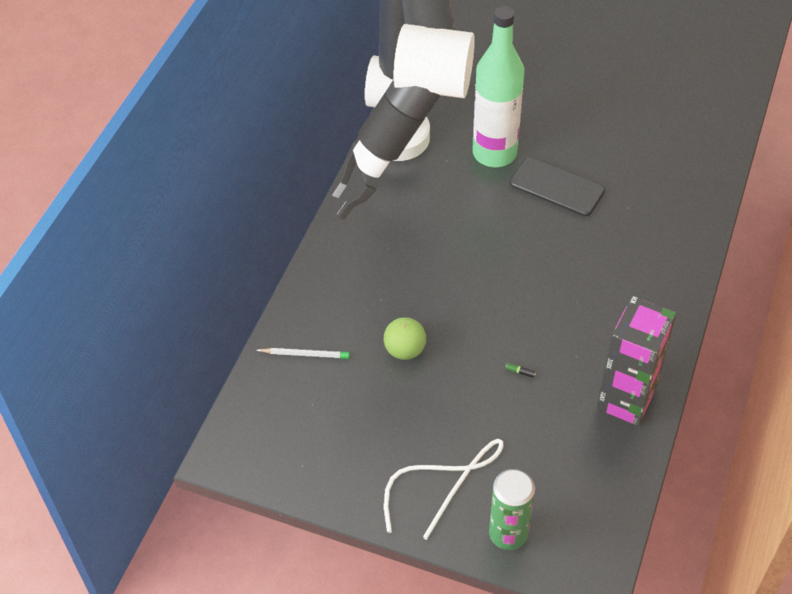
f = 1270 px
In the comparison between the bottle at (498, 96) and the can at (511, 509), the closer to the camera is the can.
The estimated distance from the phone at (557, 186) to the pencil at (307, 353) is 0.52 metres.
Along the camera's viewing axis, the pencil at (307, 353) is 1.91 metres out.
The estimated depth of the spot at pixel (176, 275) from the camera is 2.24 metres.
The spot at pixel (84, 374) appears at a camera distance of 2.00 metres.
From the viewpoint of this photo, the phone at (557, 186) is 2.11 metres away.
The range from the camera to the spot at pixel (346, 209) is 1.72 metres.
